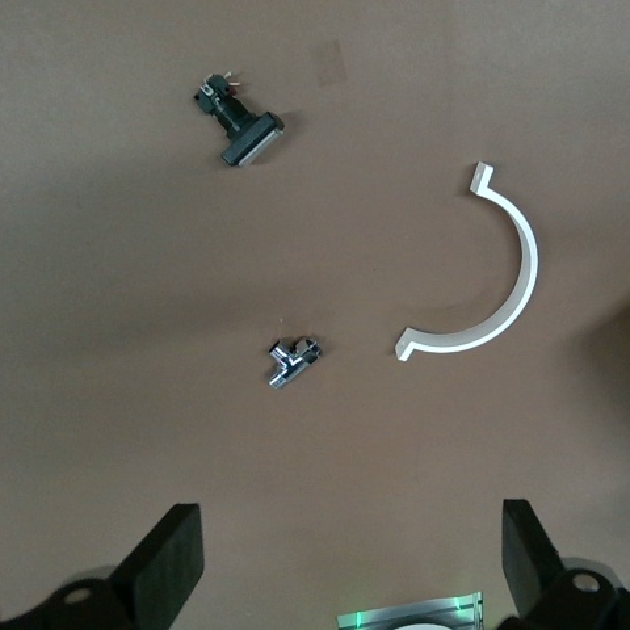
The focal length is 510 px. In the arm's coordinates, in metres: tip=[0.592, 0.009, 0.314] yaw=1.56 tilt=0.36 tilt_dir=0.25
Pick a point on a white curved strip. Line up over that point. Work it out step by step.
White curved strip: pixel (414, 340)
Spot straight below the gripper: (340, 240)
Offset right in the picture ≈ 0.065 m
Offset up in the picture ≈ -0.098 m
Picture right, in the arm's axes = (cos(yaw), sin(yaw)) = (cos(1.56), sin(1.56)) = (0.011, 1.000)
Picture up, in the arm's axes = (-sin(yaw), cos(yaw)) = (-1.000, 0.011)
Move = offset right × picture right + offset up × picture up = 0.065 × (0.011, 1.000) + (-0.098) × (-1.000, 0.011) = (0.099, 0.064) m
Goal = tip + move = (0.592, 0.009) + (0.099, 0.064) = (0.691, 0.073) m
Length of the move = √(0.099² + 0.064²) = 0.118 m
Lined up before the move (within 0.02 m)? 0.118 ≥ 0.02, so no
